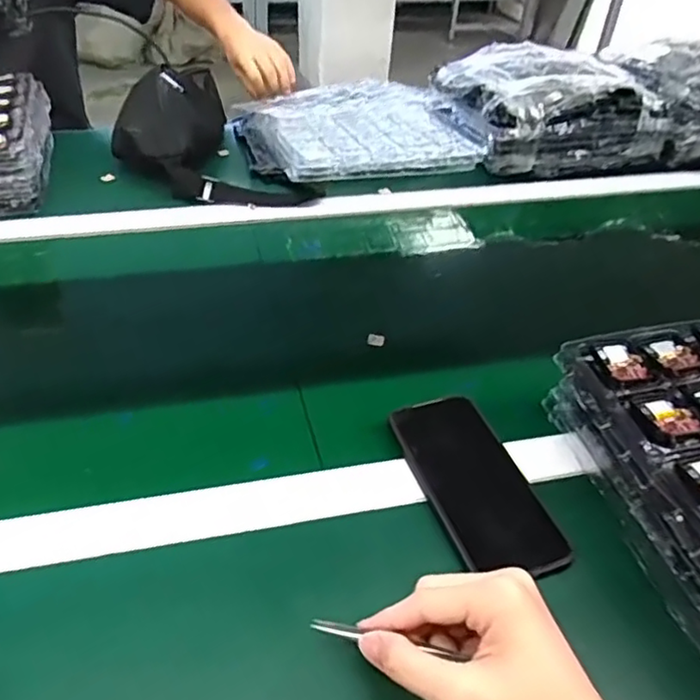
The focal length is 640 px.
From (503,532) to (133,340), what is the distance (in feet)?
3.911

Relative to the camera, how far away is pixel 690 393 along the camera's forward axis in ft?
1.584

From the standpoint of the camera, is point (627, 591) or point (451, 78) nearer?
point (627, 591)

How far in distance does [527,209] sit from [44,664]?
817 mm

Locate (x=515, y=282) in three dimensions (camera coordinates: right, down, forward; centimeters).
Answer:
(28.1, -11.6, 110.1)

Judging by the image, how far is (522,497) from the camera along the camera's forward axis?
48.3cm

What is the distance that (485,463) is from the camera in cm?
49.8

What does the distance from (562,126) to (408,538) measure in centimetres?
68.8

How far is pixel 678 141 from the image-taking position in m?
0.987

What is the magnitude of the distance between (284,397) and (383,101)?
615 millimetres

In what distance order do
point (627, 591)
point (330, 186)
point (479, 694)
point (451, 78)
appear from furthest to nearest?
1. point (451, 78)
2. point (330, 186)
3. point (627, 591)
4. point (479, 694)

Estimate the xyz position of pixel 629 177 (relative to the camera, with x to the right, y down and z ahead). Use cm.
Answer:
(44.2, -27.5, 103.4)

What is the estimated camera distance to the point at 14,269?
803mm

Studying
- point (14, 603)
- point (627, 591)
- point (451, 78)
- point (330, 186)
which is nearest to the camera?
point (14, 603)

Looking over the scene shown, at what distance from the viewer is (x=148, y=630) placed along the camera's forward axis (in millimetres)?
442

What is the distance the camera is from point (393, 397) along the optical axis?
1.925 feet

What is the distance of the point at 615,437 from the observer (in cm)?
46.4

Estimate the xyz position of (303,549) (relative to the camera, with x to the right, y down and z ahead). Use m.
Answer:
(-0.034, 0.145, 0.466)

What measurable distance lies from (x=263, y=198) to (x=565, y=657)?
0.666 meters

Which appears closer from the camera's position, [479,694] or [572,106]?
[479,694]

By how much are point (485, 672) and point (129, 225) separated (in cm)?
66.4

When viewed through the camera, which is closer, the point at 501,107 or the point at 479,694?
the point at 479,694

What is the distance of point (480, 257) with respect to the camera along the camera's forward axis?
3.550ft
